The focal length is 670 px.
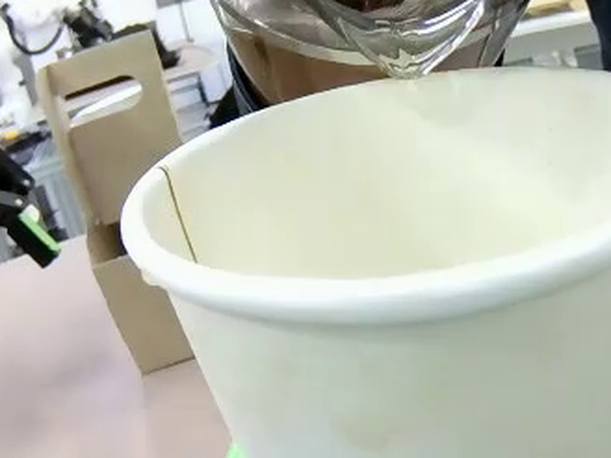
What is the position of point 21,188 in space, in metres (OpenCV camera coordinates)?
(-0.201, -0.028, 0.450)

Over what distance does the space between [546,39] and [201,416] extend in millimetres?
1374

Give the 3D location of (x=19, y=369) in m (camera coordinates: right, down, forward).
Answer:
(-0.244, 0.117, 0.531)

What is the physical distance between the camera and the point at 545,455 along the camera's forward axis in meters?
0.079

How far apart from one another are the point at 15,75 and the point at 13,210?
2.517 metres

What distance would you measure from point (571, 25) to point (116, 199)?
132.9cm

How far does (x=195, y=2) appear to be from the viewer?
19.630ft

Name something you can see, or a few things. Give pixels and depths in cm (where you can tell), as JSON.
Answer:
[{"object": "brown cardboard carrier", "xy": [116, 151], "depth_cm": 50.8}, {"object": "cup", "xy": [435, 375]}]

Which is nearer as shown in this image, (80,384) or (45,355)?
(80,384)

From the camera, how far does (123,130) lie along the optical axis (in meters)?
0.504

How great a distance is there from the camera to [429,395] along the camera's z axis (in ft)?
0.244

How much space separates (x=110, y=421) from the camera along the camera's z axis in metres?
0.434

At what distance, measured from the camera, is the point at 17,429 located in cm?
44.9

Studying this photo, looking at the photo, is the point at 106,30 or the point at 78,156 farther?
the point at 106,30

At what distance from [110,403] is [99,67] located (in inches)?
9.56

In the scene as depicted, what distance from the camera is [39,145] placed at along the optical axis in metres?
2.170

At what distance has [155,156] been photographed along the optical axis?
51.8 cm
